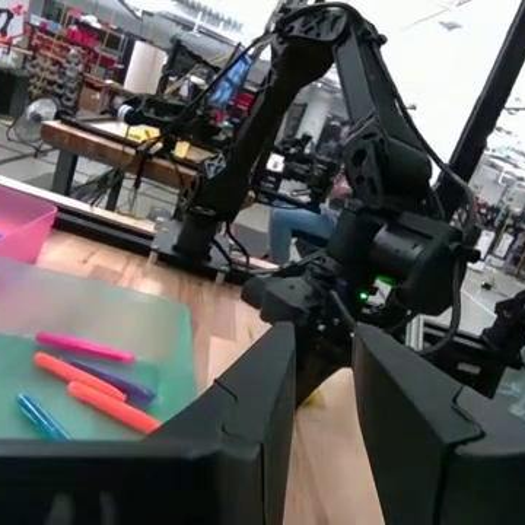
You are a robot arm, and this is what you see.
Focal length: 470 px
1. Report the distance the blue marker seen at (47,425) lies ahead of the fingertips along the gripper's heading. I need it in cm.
16.2 cm
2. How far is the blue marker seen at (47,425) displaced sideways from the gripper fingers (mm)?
173 mm left
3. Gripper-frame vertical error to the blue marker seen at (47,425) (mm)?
151 mm down
